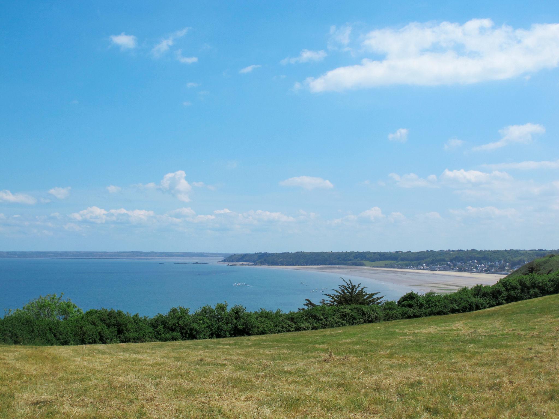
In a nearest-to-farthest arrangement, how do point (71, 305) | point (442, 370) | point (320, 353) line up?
point (442, 370)
point (320, 353)
point (71, 305)

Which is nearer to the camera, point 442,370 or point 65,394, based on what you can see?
point 65,394

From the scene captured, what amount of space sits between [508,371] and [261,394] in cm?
623

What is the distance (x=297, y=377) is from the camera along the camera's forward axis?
9383mm

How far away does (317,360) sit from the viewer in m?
11.9

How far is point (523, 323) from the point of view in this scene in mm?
16391

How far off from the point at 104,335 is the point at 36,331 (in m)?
3.25

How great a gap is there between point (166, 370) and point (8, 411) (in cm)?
439

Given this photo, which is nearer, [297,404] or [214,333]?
[297,404]

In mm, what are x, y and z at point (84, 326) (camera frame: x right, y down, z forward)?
(-10467, 6277, 19078)

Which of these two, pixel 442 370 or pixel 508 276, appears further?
pixel 508 276

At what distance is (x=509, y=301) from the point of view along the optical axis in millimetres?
29375

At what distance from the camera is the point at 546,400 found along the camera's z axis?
6.84m

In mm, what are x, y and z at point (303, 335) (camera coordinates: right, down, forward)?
(1367, 7126, 20109)

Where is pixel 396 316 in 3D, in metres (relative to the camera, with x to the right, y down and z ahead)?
(8.65, 7.96, 26.34)

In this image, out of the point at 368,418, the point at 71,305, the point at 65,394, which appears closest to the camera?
the point at 368,418

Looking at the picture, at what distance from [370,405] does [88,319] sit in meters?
18.3

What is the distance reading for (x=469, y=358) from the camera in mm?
10688

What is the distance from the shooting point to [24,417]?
6559mm

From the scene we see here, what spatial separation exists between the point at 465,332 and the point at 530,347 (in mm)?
4796

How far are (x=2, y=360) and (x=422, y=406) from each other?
11.8 meters

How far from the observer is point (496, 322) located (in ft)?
58.6

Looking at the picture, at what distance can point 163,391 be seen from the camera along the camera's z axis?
27.1 feet
